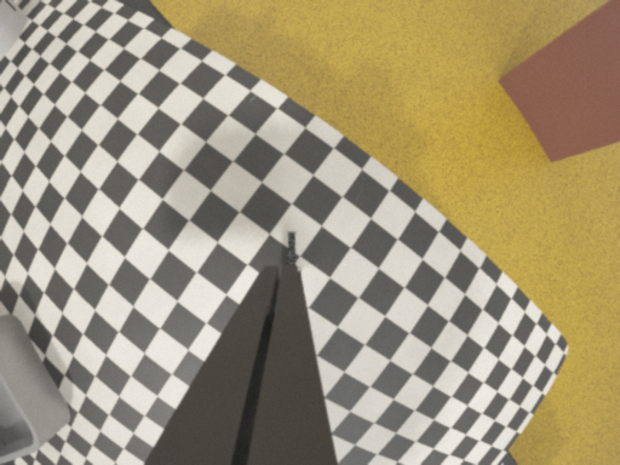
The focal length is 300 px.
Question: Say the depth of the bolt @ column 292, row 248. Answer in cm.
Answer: I'd say 12 centimeters.

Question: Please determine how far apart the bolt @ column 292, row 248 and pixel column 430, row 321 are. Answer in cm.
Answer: About 8 centimeters, straight-line.

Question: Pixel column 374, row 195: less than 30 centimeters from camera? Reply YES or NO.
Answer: YES

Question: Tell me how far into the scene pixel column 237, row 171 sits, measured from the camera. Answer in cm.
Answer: Looks like 13 centimeters.

